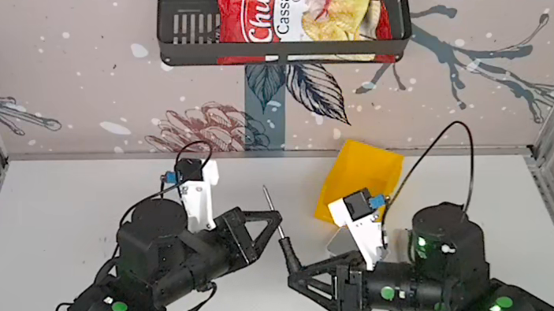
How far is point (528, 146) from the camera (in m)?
1.27
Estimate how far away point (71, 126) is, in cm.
122.1
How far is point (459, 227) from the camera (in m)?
0.59
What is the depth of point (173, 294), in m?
0.62
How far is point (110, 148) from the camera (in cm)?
126.1
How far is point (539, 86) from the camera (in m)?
1.16
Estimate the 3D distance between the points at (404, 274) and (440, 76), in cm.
63.2
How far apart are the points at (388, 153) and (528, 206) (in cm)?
30.8
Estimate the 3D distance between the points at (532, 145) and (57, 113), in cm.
103.3
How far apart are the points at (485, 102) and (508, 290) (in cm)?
68.8
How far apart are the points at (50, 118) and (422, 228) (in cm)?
87.9
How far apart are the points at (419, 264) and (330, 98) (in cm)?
63.7
